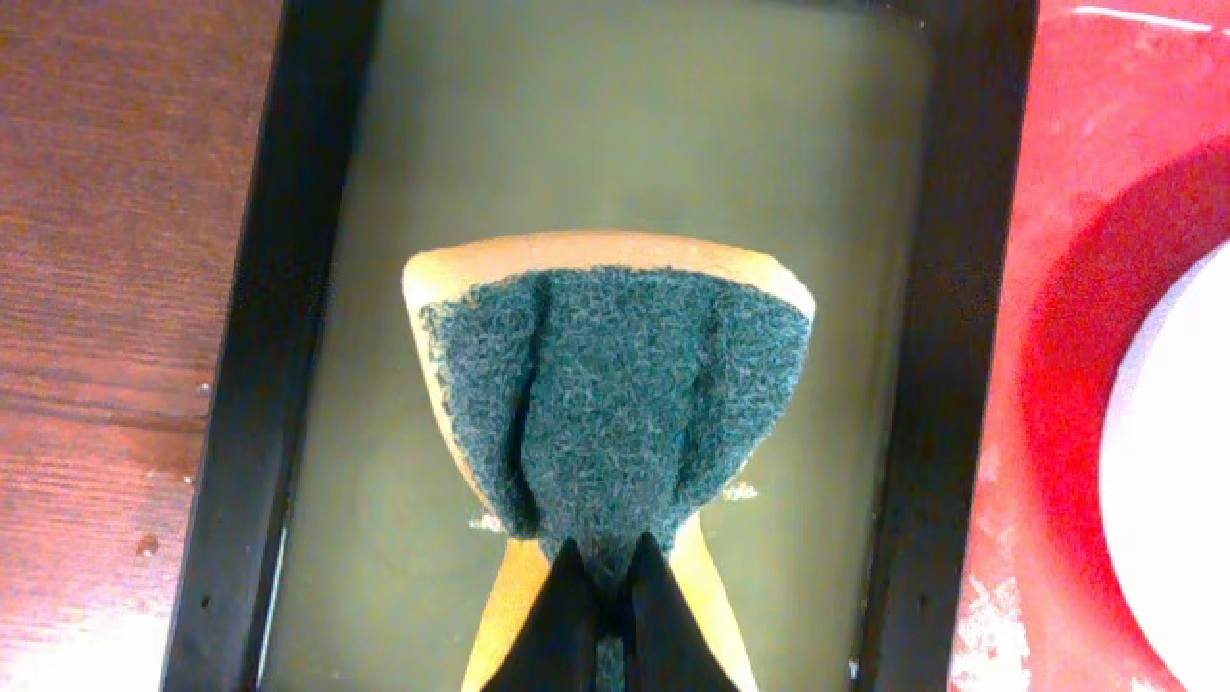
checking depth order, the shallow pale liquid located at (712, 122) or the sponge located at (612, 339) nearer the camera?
the sponge

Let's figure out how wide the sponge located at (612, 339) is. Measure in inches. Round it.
2in

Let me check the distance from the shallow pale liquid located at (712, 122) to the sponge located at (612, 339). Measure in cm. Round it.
13cm

